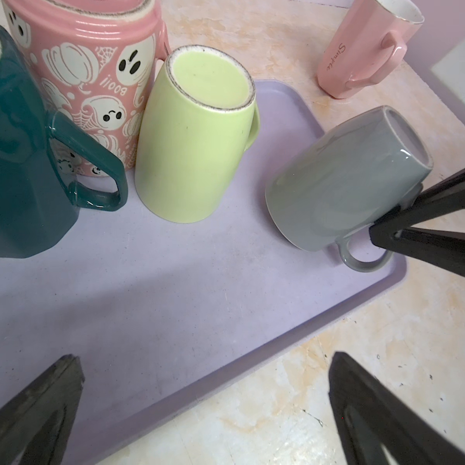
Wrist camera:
To make more packing room between the gripper and the grey mug at x=359, y=173, which direction should the grey mug at x=359, y=173 be pushed, as seen from the camera, left or right?
right
Starting from the middle of the photo, should the arm slide right or left to touch the grey mug at x=359, y=173?
right
The gripper is over the light green mug at x=202, y=117 and must go to the pink ghost-print mug at x=91, y=45. Which way across the image should it move, right or left?
left
Using clock directions with 12 straight ahead, is the pink ghost-print mug at x=91, y=45 nearer 3 o'clock or 9 o'clock for someone behind the camera facing the same way?
9 o'clock
